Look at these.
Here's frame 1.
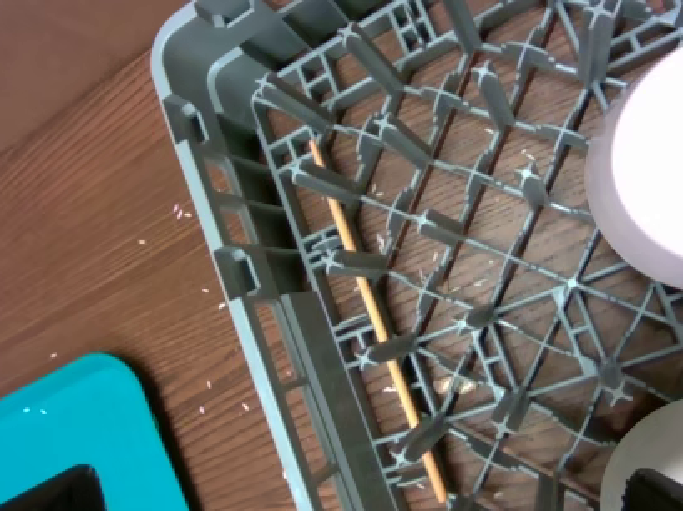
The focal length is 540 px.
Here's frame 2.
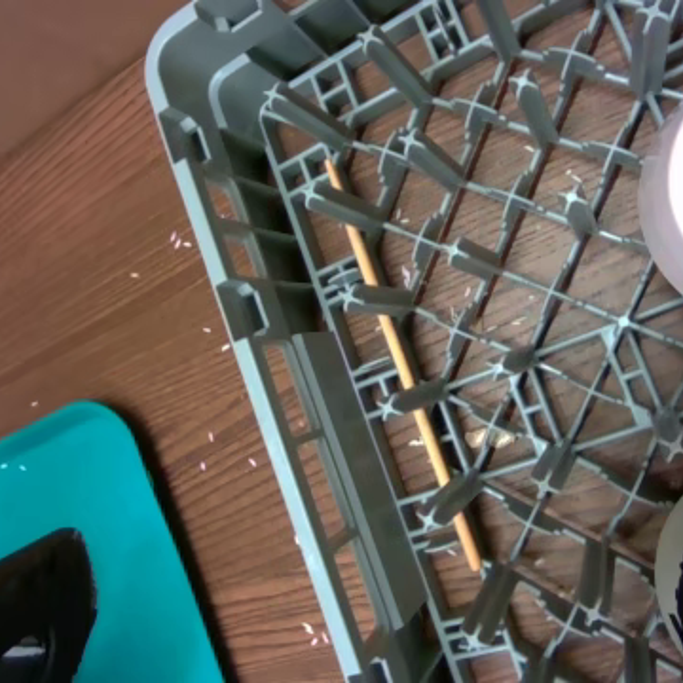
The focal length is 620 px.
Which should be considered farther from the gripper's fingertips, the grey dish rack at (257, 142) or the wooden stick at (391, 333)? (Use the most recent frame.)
grey dish rack
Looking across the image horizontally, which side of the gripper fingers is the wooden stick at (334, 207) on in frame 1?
left
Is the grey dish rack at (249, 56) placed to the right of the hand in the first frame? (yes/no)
no
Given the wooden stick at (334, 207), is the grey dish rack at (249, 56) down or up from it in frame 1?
up
